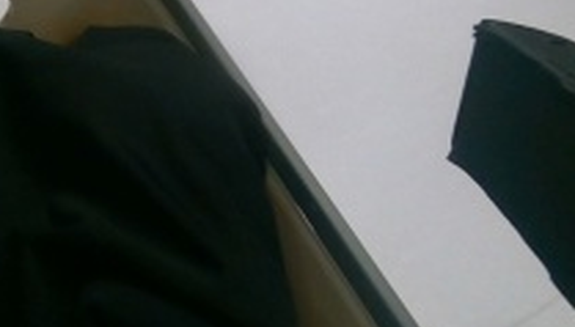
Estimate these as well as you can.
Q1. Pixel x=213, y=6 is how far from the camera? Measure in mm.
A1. 330 millimetres

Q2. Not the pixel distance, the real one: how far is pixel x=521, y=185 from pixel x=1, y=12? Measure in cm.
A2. 19 centimetres

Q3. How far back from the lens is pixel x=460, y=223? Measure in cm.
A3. 30 centimetres

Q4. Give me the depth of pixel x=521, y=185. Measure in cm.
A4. 9 centimetres

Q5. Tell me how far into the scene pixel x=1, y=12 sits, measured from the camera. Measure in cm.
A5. 21 centimetres

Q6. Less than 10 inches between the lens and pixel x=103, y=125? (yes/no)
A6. yes

